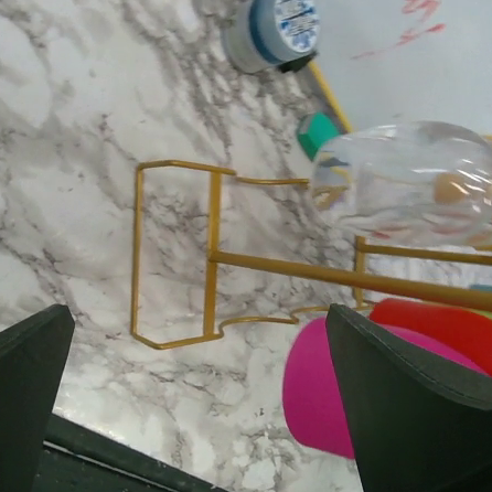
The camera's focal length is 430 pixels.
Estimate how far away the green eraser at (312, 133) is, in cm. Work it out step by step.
Real size ~ 4.6 cm
Edge pixels: (301, 145), (329, 118)
Apparent size = sqrt((329 - 301)**2 + (145 - 118)**2) = 39 px
Depth = focal length * real size / apparent size = 430 * 4.6 / 39 = 50.7 cm
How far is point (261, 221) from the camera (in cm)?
47.8
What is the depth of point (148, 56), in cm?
37.4
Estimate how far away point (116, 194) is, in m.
0.367
